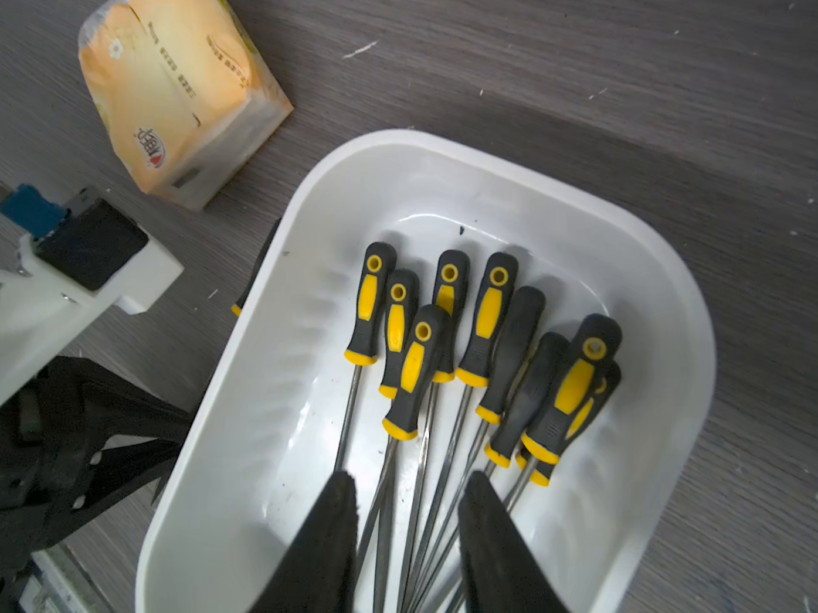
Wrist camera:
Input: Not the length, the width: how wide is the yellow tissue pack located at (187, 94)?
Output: Around 13.7 cm.
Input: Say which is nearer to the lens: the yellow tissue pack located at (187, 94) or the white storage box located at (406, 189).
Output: The white storage box.
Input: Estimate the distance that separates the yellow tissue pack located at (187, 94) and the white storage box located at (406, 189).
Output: Around 14.5 cm.
